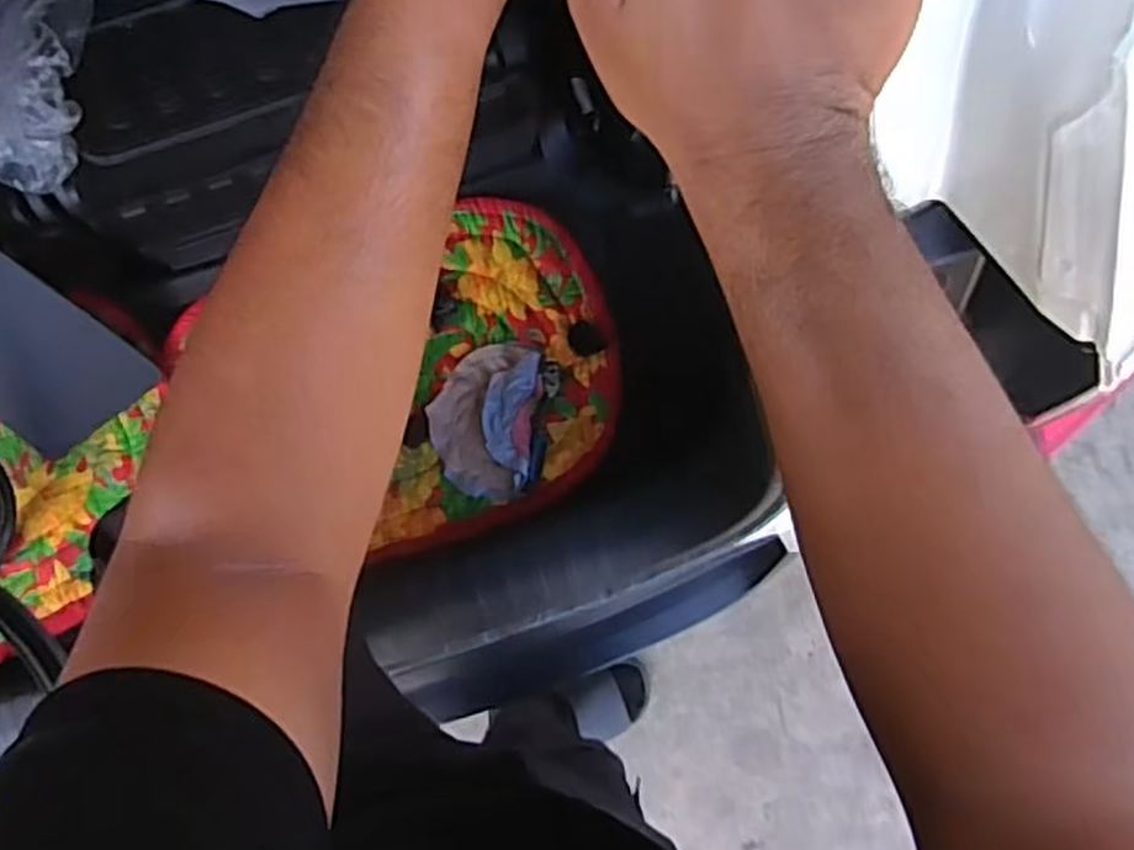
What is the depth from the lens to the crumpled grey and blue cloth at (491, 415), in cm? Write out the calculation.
Edges: (495, 344), (495, 505)
Actual span across the line of sight: about 16.1 cm
Span in pixels = 505 - 344 = 161 px
Focal length: about 870 px
Distance = focal length * actual span / span in pixels = 870 * 16.1 / 161 = 87.0 cm
